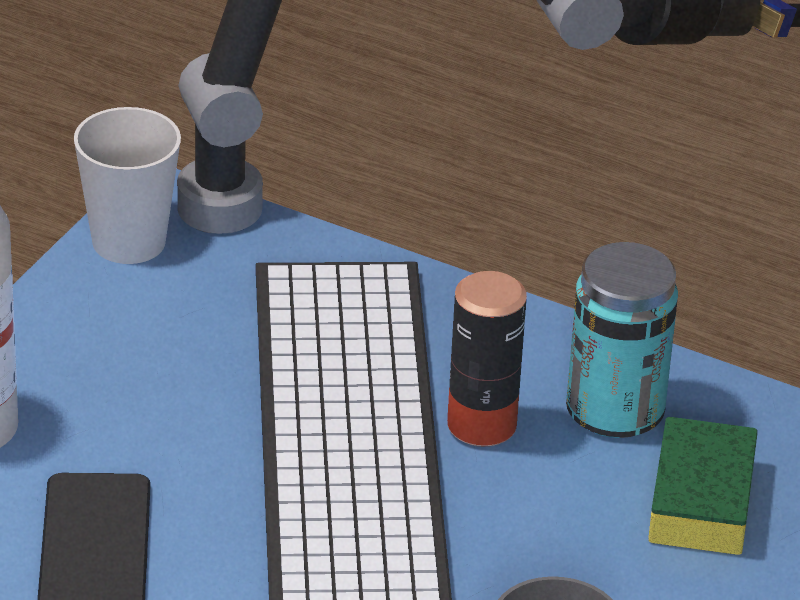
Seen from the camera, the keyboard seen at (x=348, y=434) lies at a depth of 2.57 m.
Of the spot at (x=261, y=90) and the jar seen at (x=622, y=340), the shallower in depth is the jar seen at (x=622, y=340).
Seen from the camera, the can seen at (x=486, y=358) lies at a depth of 2.53 m.
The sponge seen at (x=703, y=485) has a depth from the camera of 2.51 m.
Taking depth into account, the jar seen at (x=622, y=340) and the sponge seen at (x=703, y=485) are 0.12 m apart.
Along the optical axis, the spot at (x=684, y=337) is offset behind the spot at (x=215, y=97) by 1.30 m.
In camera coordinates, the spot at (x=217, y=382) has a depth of 2.63 m.
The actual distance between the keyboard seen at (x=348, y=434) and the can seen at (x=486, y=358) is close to 0.13 m.
